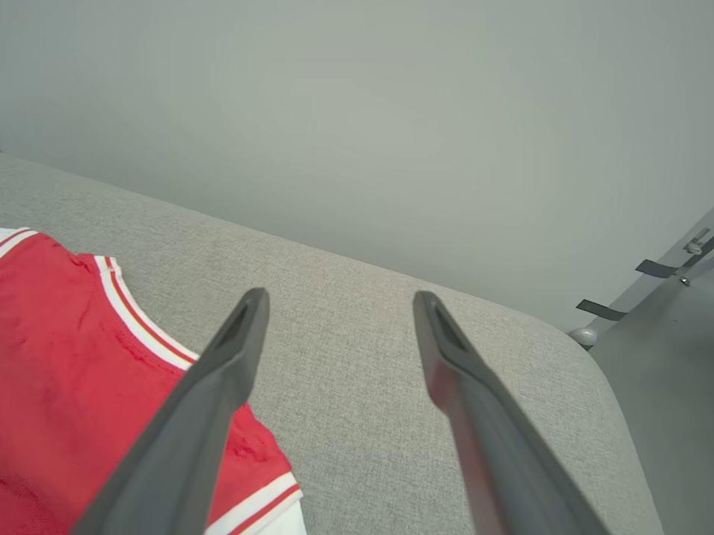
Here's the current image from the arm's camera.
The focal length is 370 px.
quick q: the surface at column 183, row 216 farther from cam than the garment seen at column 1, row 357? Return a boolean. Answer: True
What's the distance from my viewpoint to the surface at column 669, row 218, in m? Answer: 0.428 m
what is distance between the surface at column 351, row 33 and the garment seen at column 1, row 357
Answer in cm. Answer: 40.6 cm
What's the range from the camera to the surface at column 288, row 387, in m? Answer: 0.253 m
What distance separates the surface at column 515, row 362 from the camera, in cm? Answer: 34.0 cm
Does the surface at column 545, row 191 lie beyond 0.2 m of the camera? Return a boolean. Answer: True
